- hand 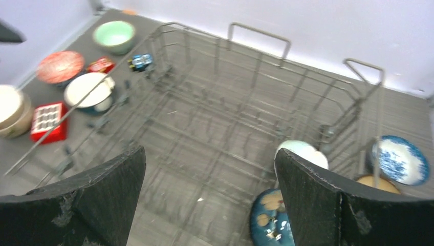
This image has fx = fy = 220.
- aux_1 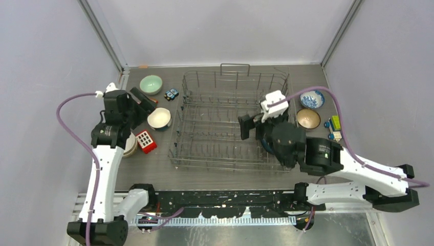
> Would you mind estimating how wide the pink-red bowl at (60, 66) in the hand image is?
12.4 cm
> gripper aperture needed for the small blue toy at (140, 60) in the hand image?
6.9 cm
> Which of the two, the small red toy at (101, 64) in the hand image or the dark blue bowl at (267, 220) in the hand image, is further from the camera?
The small red toy
